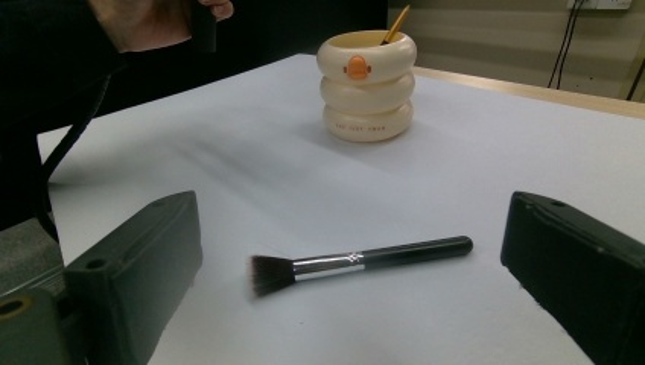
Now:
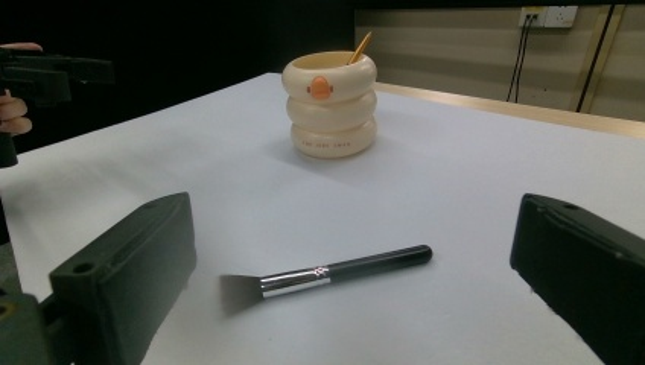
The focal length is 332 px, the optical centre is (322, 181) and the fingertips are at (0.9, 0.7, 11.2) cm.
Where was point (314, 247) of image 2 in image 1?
[345, 232]
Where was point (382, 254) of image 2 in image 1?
[419, 243]
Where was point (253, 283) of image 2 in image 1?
[285, 266]
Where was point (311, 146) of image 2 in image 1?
[344, 129]
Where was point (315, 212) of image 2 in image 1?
[348, 196]
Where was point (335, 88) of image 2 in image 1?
[373, 69]
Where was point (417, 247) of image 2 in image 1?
[457, 238]
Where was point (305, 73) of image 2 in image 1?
[341, 52]
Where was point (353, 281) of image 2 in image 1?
[387, 269]
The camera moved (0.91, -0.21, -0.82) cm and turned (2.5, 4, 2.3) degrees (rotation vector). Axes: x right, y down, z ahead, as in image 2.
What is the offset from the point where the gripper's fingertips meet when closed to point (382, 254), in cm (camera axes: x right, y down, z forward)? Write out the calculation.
Match in image 1: (419, 243)
Lens distortion: small
With the camera's turn undone = (419, 243) rotated by (-2.5, -4, -2.3) degrees = (398, 253)
Shift in x = 398 − 382 = 16 px
Pixels from centre = 398 − 322 = 76 px
Depth = (focal length × move right − pixels from centre × move ahead) / shift = (332 × 0.91 − 76 × (-0.82)) / 16 = (302.12 − (-62.32)) / 16 = 364.44 / 16 = 22.8 cm
Right of the camera = (x − centre x) × depth / focal length = (382 − 322) × 22.8 / 332 = 4.1 cm
Down from the camera = (y − centre y) × depth / focal length = (254 − 181) × 22.8 / 332 = 5.0 cm
Offset = (right, down, depth) − fingertips = (4.1, 5.0, 22.8) − (0.9, 0.7, 11.2) = (3.2, 4.3, 11.6) cm
Between the fingers? no
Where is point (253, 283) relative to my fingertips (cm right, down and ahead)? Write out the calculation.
Match in image 1: (285, 266)
Lens distortion: small
With the camera's turn undone = (285, 266) rotated by (-2.5, -4, -2.3) degrees = (265, 284)
Shift in x = 265 − 253 = 12 px
Pixels from centre = 265 − 322 = -57 px
Depth = (focal length × move right − pixels from centre × move ahead) / shift = (332 × 0.91 − (-57) × (-0.82)) / 12 = (302.12 − 46.74) / 12 = 255.38 / 12 = 21.3 cm
Right of the camera = (x − centre x) × depth / focal length = (253 − 322) × 21.3 / 332 = -4.4 cm
Down from the camera = (y − centre y) × depth / focal length = (283 − 181) × 21.3 / 332 = 6.5 cm
Offset = (right, down, depth) − fingertips = (-4.4, 6.5, 21.3) − (0.9, 0.7, 11.2) = (-5.3, 5.8, 10.1) cm
Between the fingers? no
